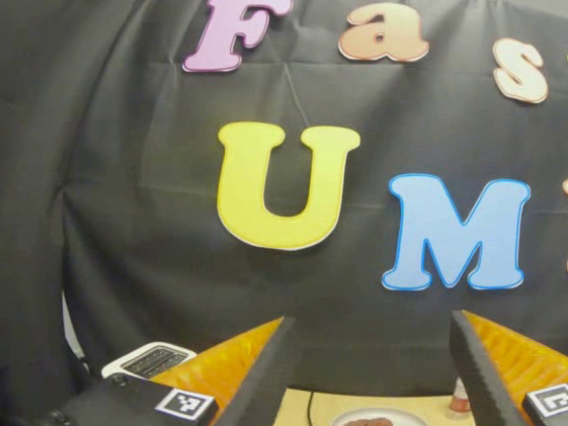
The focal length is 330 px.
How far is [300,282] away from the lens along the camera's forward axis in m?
0.762

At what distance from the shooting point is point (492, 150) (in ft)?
2.211

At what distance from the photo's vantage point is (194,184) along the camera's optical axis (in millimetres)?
808

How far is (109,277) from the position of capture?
84.1 centimetres

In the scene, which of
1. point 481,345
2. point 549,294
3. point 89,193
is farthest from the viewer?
point 89,193

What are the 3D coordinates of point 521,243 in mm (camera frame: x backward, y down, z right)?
(-646, 105, 582)

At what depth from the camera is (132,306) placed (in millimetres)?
838

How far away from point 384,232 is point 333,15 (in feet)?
2.364

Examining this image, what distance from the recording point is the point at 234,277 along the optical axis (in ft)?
2.581

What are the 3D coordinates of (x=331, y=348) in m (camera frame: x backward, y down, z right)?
(-0.755, 0.394, 0.100)

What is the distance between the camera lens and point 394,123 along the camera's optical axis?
729 millimetres

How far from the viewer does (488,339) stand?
10.7cm

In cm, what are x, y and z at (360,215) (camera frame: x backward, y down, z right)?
(-73.9, 0.7, 17.8)

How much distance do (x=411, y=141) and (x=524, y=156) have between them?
0.319 m

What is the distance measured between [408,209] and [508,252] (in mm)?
294

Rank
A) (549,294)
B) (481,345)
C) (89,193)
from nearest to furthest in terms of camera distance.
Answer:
(481,345)
(549,294)
(89,193)

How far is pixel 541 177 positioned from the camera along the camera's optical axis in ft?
2.101

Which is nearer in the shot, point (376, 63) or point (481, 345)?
point (481, 345)

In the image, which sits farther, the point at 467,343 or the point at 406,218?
the point at 406,218

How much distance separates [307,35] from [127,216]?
758 millimetres

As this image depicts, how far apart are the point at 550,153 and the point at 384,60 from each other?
55.1 cm

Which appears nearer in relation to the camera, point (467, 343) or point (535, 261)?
point (467, 343)

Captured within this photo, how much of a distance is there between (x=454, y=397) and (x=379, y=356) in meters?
0.229
